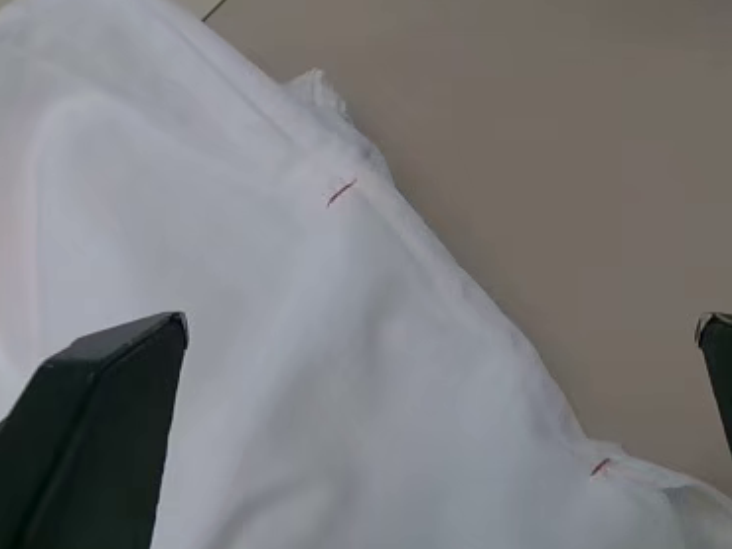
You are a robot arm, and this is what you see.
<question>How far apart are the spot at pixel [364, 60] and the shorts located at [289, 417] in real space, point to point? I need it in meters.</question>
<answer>0.184 m</answer>
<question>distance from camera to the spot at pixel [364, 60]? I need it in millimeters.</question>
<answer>332 mm</answer>
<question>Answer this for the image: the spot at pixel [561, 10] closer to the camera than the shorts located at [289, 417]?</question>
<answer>no</answer>
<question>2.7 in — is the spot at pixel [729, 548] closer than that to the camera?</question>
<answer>no</answer>
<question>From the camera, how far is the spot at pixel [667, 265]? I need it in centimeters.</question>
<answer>22.9 cm</answer>
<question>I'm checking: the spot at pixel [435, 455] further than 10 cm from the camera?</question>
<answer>yes</answer>
